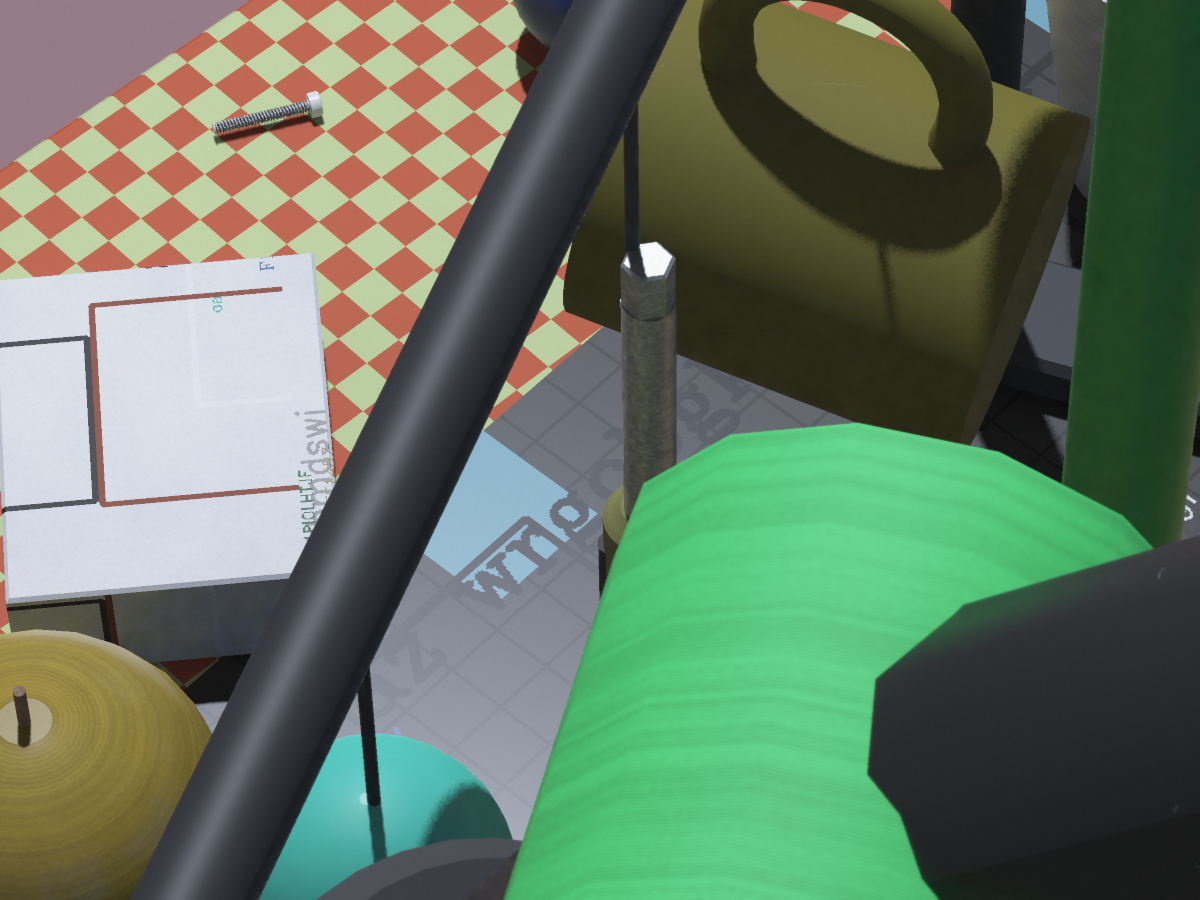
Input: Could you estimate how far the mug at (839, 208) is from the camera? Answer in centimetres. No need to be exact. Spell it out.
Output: ninety-six centimetres
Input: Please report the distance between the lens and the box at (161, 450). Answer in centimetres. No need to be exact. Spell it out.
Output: one hundred eleven centimetres
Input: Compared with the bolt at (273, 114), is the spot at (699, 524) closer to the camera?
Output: yes
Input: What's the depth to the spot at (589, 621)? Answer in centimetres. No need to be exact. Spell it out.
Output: one hundred twelve centimetres
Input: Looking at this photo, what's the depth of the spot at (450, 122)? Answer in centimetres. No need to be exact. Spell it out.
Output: one hundred twenty centimetres
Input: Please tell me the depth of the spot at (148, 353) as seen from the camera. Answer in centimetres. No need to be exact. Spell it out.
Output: one hundred thirteen centimetres
